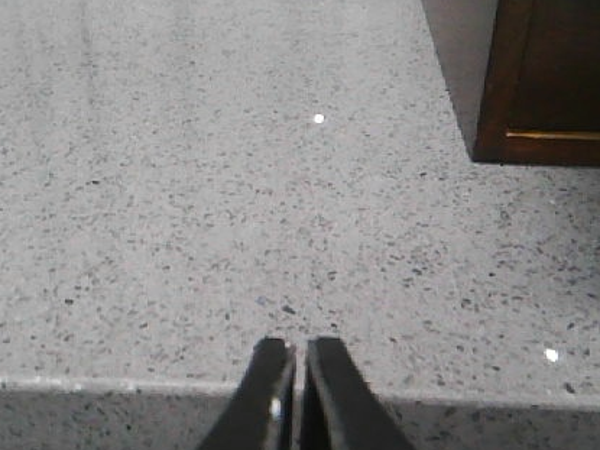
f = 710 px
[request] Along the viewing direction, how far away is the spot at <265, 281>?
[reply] 0.230 m
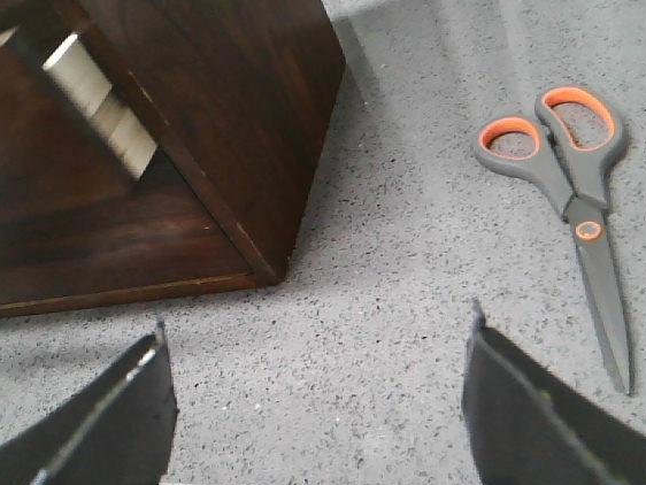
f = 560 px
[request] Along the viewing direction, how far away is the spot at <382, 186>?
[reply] 0.369 m
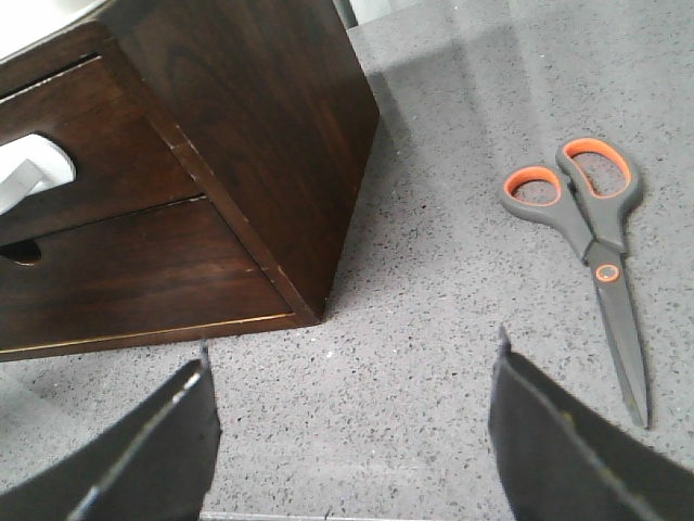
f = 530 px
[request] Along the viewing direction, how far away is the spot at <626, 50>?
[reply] 0.417 m
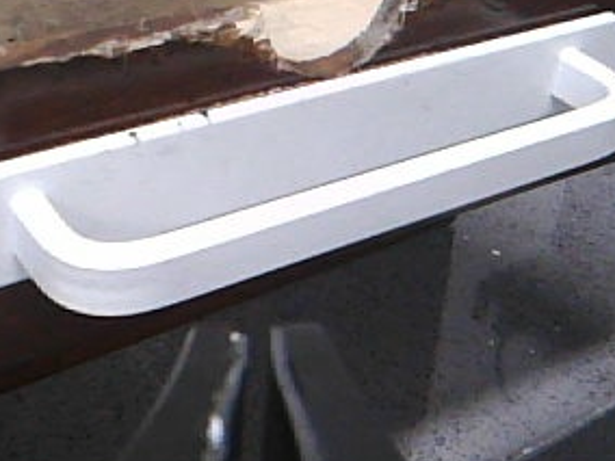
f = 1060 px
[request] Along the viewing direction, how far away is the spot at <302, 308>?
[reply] 0.456 m
